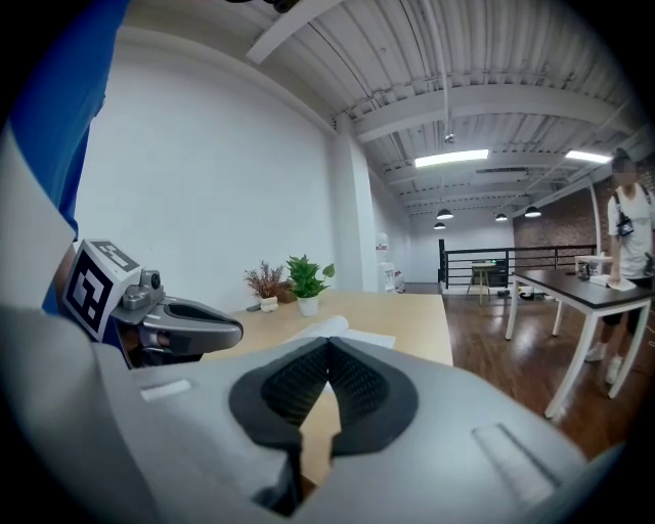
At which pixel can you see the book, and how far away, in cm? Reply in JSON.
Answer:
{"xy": [334, 329], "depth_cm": 49.1}

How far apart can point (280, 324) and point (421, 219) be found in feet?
19.207

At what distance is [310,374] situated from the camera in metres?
0.083

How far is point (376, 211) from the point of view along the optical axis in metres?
2.944

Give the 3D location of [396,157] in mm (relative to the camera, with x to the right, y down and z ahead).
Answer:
(1408, -2188, 2721)

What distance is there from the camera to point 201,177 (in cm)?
64.9

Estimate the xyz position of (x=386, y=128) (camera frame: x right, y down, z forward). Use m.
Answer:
(0.733, -1.713, 1.551)

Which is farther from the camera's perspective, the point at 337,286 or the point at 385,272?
the point at 385,272

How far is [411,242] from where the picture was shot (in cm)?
532.1

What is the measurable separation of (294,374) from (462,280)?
4.368m

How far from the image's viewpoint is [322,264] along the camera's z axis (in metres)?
1.528

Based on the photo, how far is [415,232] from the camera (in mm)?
5112

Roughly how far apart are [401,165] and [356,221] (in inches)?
101.51

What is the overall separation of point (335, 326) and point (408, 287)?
4510 millimetres

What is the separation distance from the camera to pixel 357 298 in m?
0.963

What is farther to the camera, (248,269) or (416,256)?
(416,256)

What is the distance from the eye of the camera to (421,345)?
393 millimetres

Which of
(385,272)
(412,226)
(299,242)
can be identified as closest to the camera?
(299,242)
